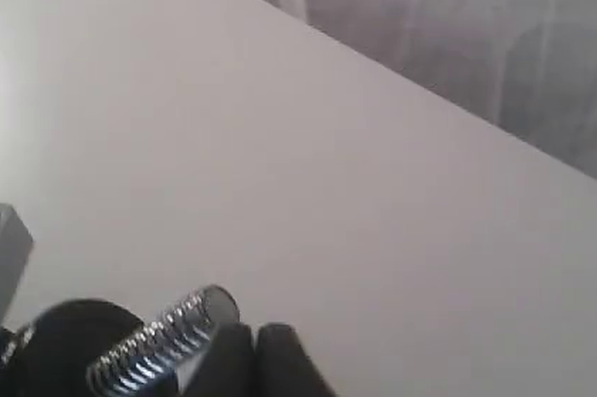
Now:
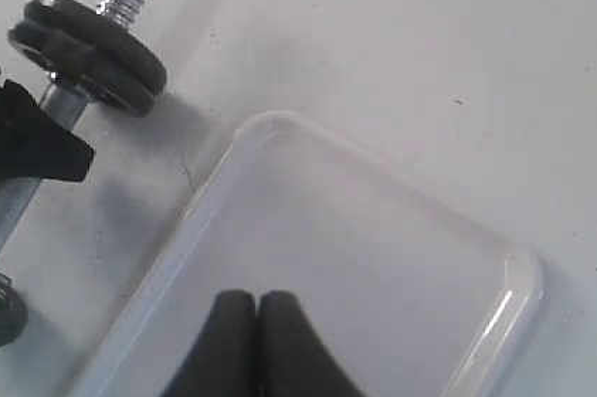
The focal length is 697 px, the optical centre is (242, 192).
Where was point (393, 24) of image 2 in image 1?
[424, 362]
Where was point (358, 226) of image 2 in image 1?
out of view
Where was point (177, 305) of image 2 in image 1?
out of view
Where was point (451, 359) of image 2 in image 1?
out of view
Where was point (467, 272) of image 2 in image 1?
out of view
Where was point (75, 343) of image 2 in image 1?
out of view
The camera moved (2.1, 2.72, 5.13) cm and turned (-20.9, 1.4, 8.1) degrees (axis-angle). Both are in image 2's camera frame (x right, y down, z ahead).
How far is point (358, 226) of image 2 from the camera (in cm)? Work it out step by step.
Match in image 1: out of view, so can't triangulate
Depth: about 42.9 cm
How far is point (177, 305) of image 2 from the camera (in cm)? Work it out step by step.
Match in image 1: out of view, so can't triangulate
Depth: about 43.2 cm
